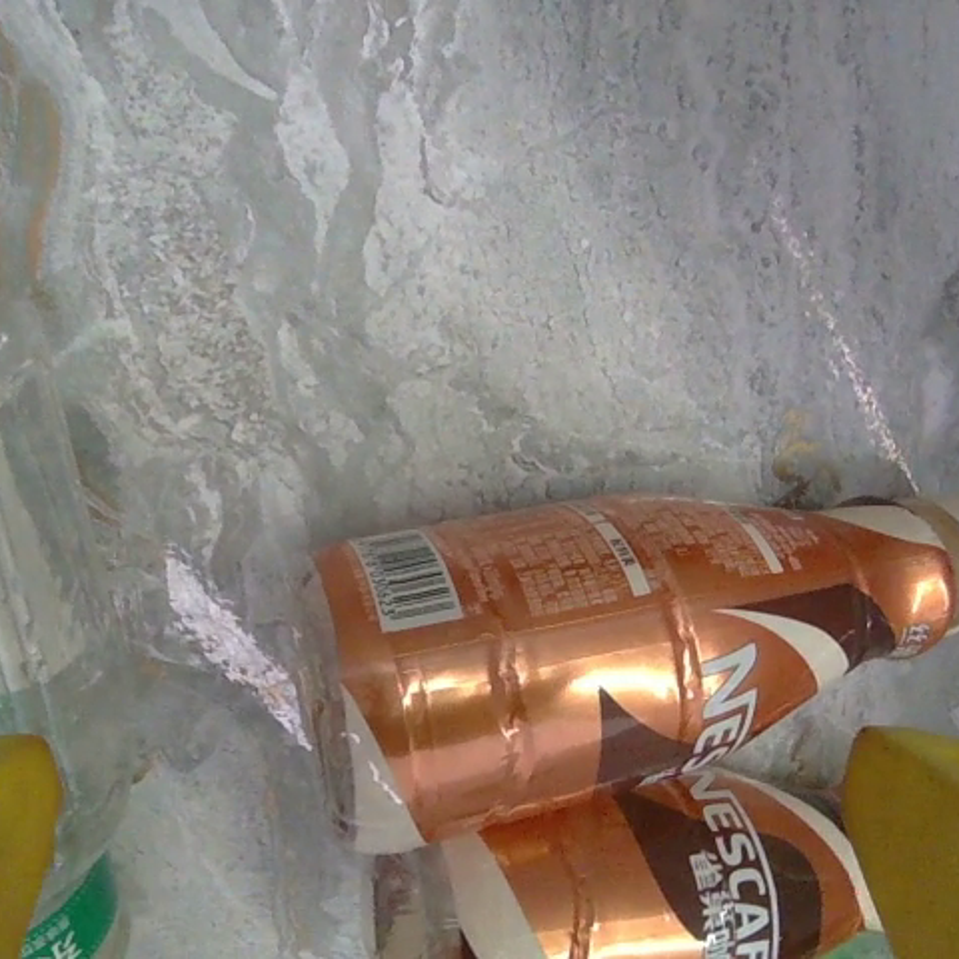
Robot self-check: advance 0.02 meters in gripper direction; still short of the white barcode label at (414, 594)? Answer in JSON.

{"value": true}

